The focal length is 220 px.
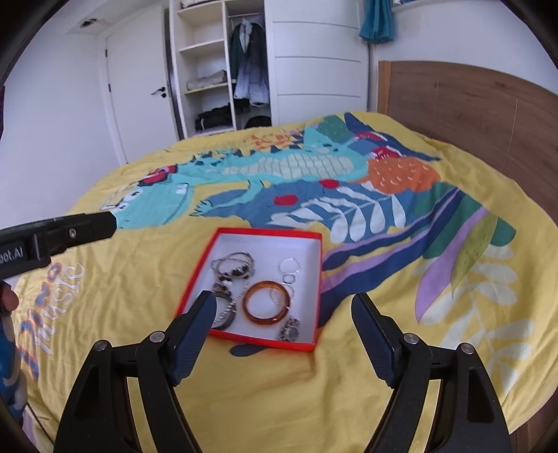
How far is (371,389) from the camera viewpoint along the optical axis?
202mm

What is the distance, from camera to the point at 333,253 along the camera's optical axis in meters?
0.382

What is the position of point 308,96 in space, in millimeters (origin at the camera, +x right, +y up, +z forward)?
(175, 1010, 1293)

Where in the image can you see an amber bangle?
[266, 302]

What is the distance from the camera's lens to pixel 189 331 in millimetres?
78

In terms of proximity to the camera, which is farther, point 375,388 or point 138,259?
point 138,259

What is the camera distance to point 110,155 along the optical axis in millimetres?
1709

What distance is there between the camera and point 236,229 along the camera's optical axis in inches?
16.05

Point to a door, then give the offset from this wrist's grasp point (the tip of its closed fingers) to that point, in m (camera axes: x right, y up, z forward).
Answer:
(136, 93), offset (-1.440, 1.444, 1.245)

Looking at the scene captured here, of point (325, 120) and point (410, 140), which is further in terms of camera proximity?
point (325, 120)

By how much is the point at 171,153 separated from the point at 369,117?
101.1 cm

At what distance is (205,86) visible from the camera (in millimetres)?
1239

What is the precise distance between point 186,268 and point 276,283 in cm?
18.2

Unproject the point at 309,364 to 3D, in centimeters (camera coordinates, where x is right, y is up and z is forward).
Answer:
(3.3, -16.6, 24.5)

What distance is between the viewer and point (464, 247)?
0.953 feet

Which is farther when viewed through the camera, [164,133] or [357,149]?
[164,133]

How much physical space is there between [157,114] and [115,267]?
6.136 ft

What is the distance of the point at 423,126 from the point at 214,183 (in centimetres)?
101.4

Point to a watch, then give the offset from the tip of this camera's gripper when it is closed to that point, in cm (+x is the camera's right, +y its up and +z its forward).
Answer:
[288,330], offset (0.5, -9.6, 15.7)

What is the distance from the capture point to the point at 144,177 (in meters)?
0.792
